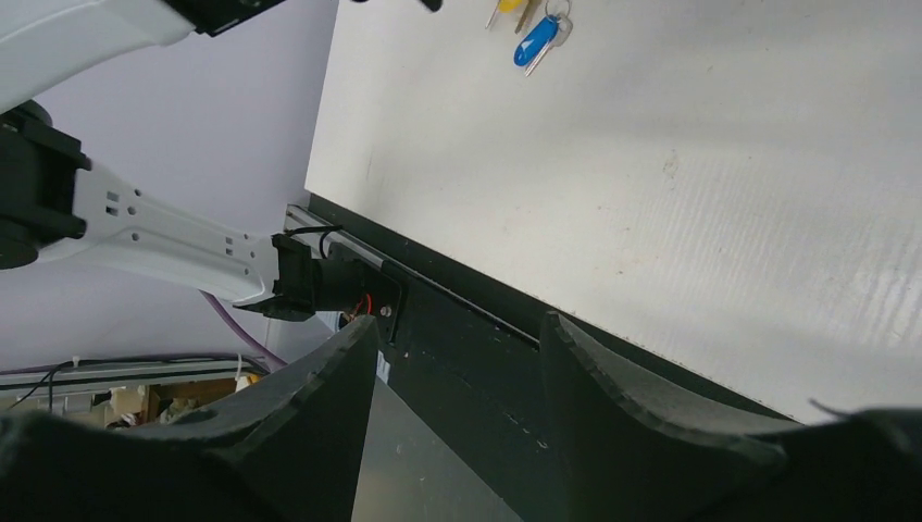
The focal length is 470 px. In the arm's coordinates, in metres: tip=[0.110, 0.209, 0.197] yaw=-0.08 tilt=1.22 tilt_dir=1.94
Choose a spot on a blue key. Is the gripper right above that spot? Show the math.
Blue key: at (543, 33)
Spot straight below the gripper: (710, 322)
Gap right in the image ≈ -0.110 m
Gap up in the image ≈ 0.230 m
Image right, in the arm's axes = (cos(yaw), sin(yaw)) = (cos(-0.08), sin(-0.08)) = (0.997, -0.080)
Image up, in the arm's axes = (-sin(yaw), cos(yaw)) = (0.080, 0.997)
Move = gap right × image right + gap up × image up = -0.110 × (0.997, -0.080) + 0.230 × (0.080, 0.997) = (-0.091, 0.238) m
Target = tip + move = (0.110, 0.209) + (-0.091, 0.238) = (0.019, 0.447) m
Distance to move = √((-0.091)² + 0.238²) = 0.255 m
Lined up (within 0.02 m)? 0.255 ≥ 0.02, so no
